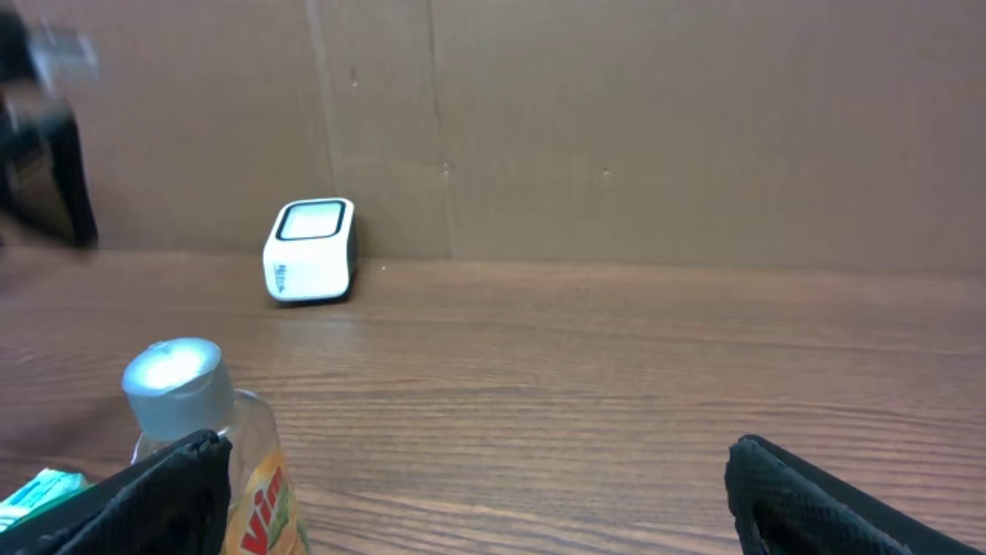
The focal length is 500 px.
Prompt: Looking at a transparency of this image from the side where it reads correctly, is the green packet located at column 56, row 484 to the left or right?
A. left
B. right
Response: A. left

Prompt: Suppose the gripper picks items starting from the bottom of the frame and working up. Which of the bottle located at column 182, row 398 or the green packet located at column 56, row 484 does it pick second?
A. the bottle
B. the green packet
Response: A. the bottle

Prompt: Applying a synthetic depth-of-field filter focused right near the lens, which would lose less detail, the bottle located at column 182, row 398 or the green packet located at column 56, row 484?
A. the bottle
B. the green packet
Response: A. the bottle

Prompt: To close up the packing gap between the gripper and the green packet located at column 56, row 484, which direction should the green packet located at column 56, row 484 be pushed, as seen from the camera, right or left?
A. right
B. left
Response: A. right

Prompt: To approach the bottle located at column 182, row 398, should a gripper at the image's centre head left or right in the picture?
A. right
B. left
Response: B. left

